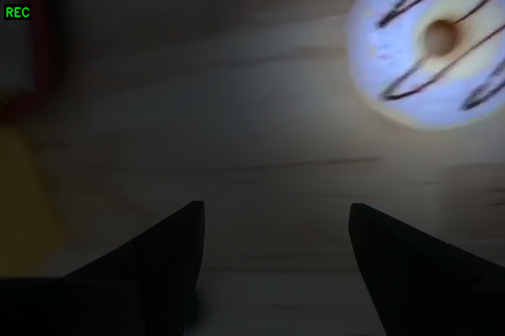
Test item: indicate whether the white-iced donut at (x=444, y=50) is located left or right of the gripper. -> Right, no doubt.
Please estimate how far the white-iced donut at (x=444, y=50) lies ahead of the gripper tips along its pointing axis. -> 6 cm more.
